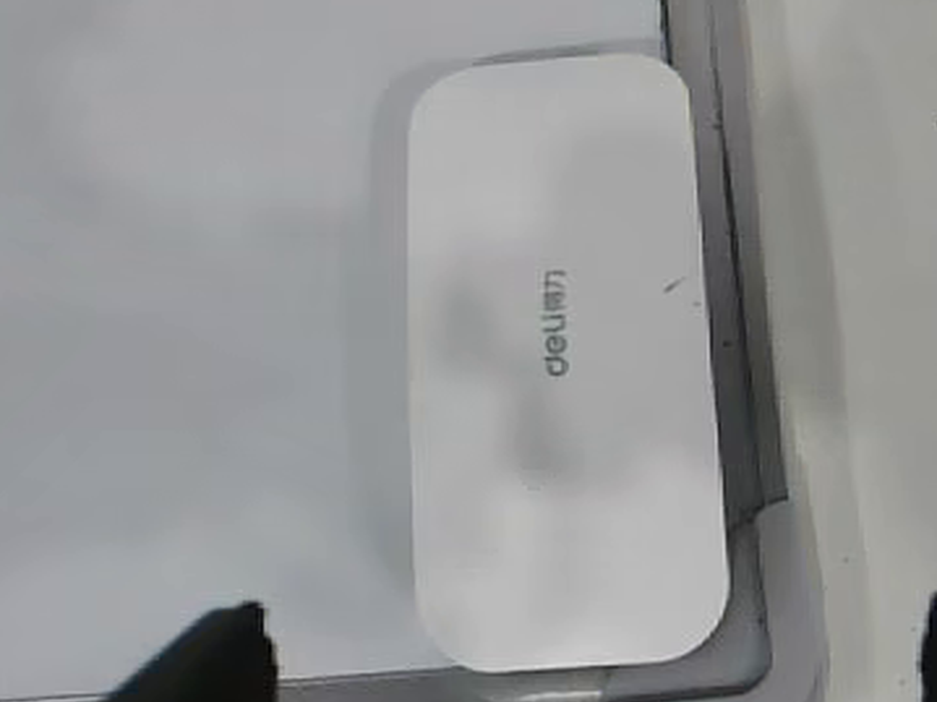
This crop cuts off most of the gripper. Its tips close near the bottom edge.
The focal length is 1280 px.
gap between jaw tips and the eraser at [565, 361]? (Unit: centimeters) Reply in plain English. Straight-line range from the fingertips to the eraser at [565, 361]: 13 cm.
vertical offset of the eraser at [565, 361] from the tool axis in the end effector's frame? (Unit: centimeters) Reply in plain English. The up/down move of the end effector in its own frame that lines it up with the eraser at [565, 361] is 2 cm down.
